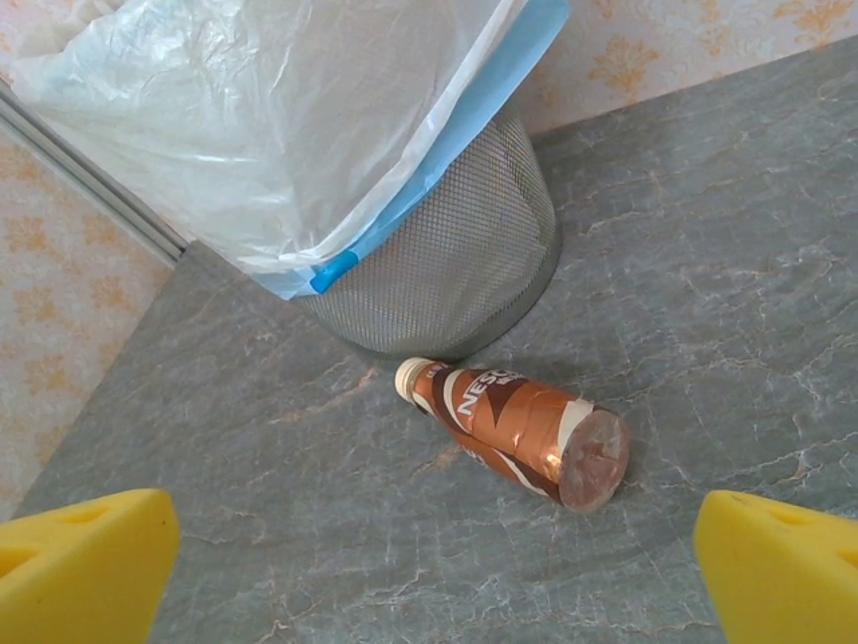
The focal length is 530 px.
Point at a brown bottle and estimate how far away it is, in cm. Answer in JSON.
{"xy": [561, 446], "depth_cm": 24.0}
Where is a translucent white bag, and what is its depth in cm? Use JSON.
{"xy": [266, 121], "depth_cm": 21.7}
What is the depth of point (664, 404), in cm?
29.6
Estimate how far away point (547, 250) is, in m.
0.389
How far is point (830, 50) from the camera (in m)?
0.399
